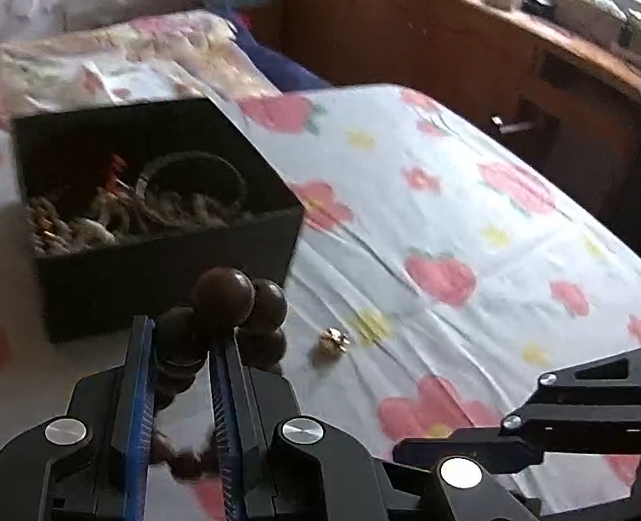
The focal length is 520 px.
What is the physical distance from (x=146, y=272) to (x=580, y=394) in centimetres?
19.3

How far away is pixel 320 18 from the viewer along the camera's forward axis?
5.778 ft

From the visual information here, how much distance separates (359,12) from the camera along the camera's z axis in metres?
1.62

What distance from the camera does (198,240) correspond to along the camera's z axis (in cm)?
21.8

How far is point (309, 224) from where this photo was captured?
0.33 m

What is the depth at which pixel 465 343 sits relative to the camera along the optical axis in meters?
0.28

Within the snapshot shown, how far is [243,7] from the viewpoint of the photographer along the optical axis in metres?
1.74

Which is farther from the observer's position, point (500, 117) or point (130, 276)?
point (500, 117)

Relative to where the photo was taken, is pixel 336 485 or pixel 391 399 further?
pixel 391 399

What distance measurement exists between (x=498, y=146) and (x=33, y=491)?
0.51m

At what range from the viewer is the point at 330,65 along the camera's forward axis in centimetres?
179.8

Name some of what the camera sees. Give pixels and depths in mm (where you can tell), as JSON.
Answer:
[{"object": "brown wooden bead bracelet", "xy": [223, 305]}, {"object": "cluttered wooden shelf", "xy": [478, 3], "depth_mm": 1336}, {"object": "black open box", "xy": [156, 213], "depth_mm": 270}]

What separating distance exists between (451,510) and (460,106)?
60.94 inches

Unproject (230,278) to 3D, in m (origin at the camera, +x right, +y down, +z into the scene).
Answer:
(-0.019, 0.004, 0.111)

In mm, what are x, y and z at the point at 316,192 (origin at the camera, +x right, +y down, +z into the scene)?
(-2, -47, 359)

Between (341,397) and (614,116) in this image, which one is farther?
(614,116)

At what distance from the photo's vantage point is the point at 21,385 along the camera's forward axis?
19.4cm

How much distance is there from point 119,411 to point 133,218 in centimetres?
20.6
